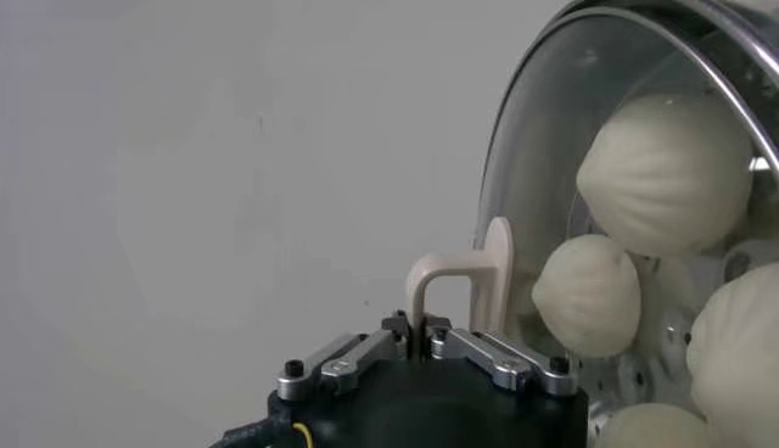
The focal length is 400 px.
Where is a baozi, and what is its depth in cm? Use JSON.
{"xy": [586, 290], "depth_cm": 23.5}
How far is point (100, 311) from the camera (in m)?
0.53
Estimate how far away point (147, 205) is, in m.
0.51
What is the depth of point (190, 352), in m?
0.53
